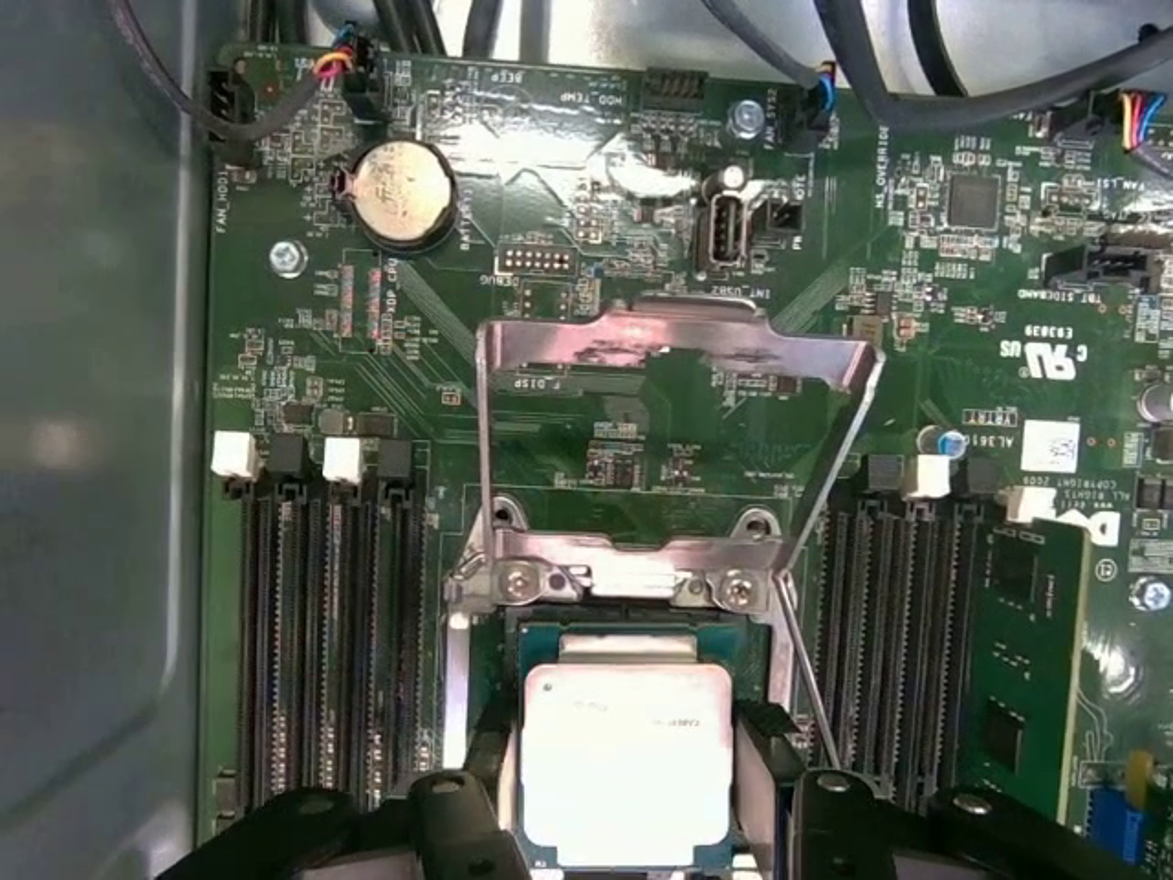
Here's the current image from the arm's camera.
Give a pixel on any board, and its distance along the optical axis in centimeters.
(550,165), 15.5cm
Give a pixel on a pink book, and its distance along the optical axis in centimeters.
no pink book visible
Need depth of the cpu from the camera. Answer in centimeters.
14.8cm
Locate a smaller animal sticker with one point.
no smaller animal sticker in view
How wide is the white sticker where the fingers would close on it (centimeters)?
1.4cm
